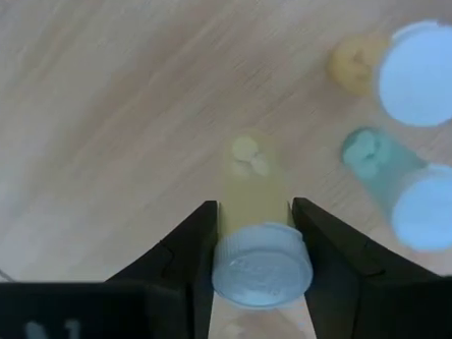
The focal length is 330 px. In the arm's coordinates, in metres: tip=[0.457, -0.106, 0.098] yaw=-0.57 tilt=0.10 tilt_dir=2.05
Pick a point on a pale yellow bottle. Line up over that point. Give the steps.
Pale yellow bottle: at (259, 226)
Spot straight below the gripper: (253, 212)
Offset right in the picture ≈ 0.001 m
Offset up in the picture ≈ 0.008 m, ignoring height (the point only appears below the landing spot because of the viewpoint)
Picture right, in the arm's axes = (cos(yaw), sin(yaw)) = (cos(-0.57), sin(-0.57)) = (0.842, -0.540)
Picture up, in the arm's axes = (-sin(yaw), cos(yaw)) = (0.540, 0.842)
Move = offset right · picture right + offset up · picture up = 0.001 · (0.842, -0.540) + 0.008 · (0.540, 0.842) = (0.005, 0.006) m
Goal = tip + move = (0.457, -0.106) + (0.005, 0.006) = (0.462, -0.100) m
Distance to move = √(0.005² + 0.006²) = 0.008 m
Lined up before moving (within 0.02 m)? 0.008 < 0.02, so yes
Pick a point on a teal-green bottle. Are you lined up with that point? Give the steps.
Teal-green bottle: at (405, 185)
Spot straight below the gripper: (253, 212)
Offset right in the picture ≈ 0.046 m
Offset up in the picture ≈ 0.012 m
Picture right, in the arm's axes = (cos(yaw), sin(yaw)) = (cos(-0.57), sin(-0.57)) = (0.842, -0.540)
Picture up, in the arm's axes = (-sin(yaw), cos(yaw)) = (0.540, 0.842)
Move = offset right · picture right + offset up · picture up = 0.046 · (0.842, -0.540) + 0.012 · (0.540, 0.842) = (0.045, -0.015) m
Goal = tip + move = (0.457, -0.106) + (0.045, -0.015) = (0.502, -0.121) m
Distance to move = √(0.045² + (-0.015)²) = 0.047 m
Lined up (within 0.02 m)? 0.047 ≥ 0.02, so no
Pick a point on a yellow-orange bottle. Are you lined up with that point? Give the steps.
Yellow-orange bottle: at (410, 69)
Spot straight below the gripper: (253, 212)
Offset right in the picture ≈ 0.039 m
Offset up in the picture ≈ 0.046 m
Picture right, in the arm's axes = (cos(yaw), sin(yaw)) = (cos(-0.57), sin(-0.57)) = (0.842, -0.540)
Picture up, in the arm's axes = (-sin(yaw), cos(yaw)) = (0.540, 0.842)
Move = offset right · picture right + offset up · picture up = 0.039 · (0.842, -0.540) + 0.046 · (0.540, 0.842) = (0.058, 0.018) m
Goal = tip + move = (0.457, -0.106) + (0.058, 0.018) = (0.515, -0.088) m
Distance to move = √(0.058² + 0.018²) = 0.061 m
Lined up (within 0.02 m)? 0.061 ≥ 0.02, so no
